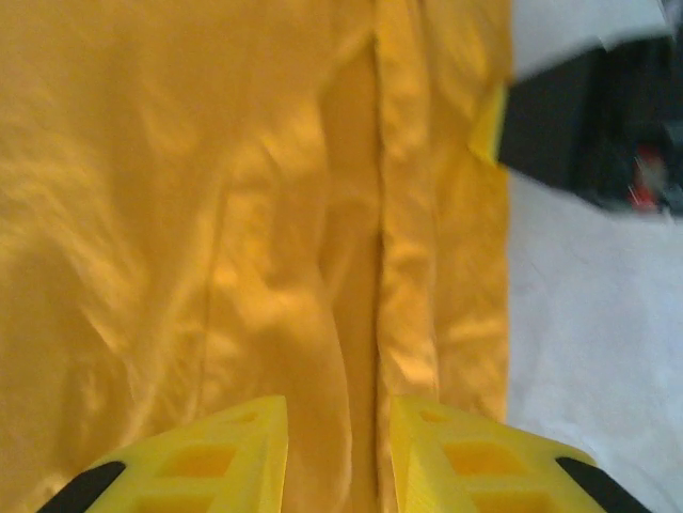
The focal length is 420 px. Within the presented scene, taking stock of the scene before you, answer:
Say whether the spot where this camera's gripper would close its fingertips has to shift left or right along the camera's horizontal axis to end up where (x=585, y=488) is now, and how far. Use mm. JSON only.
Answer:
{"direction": "right", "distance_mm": 33}

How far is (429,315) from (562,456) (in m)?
0.148

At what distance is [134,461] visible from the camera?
0.208 ft

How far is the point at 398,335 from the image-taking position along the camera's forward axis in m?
0.208

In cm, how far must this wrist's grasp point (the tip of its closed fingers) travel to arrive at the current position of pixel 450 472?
3.7

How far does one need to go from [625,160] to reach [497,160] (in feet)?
0.182

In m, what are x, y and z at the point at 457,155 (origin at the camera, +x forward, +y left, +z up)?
(0.222, -0.065, 0.054)

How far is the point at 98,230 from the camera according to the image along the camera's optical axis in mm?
157

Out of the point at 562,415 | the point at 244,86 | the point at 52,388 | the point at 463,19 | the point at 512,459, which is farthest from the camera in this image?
the point at 562,415

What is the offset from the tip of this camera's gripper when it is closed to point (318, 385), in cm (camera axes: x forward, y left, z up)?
(10.2, 0.9, -2.4)

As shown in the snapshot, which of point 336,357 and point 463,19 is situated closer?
point 336,357

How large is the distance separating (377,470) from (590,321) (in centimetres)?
17.7

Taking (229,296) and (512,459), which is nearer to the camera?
(512,459)

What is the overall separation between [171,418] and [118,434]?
0.065 feet

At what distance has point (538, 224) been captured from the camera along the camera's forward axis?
0.254 metres

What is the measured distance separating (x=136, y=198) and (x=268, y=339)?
0.260 ft

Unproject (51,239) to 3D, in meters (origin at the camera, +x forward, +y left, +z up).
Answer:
(0.151, 0.103, 0.007)

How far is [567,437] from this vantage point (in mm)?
278

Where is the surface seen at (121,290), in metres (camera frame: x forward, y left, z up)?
(0.161, 0.083, -0.012)

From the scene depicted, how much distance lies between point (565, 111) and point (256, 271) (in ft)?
0.473

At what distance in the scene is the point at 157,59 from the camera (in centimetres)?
16.2

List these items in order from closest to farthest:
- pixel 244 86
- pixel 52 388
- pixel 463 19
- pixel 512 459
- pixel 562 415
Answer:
pixel 512 459 < pixel 52 388 < pixel 244 86 < pixel 463 19 < pixel 562 415

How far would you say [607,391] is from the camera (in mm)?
292

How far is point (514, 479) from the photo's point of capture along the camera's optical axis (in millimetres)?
58

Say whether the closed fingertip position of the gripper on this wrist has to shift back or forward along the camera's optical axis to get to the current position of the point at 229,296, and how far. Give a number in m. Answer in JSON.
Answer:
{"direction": "forward", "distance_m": 0.084}

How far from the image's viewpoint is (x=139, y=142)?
0.160m

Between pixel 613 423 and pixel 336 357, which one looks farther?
pixel 613 423
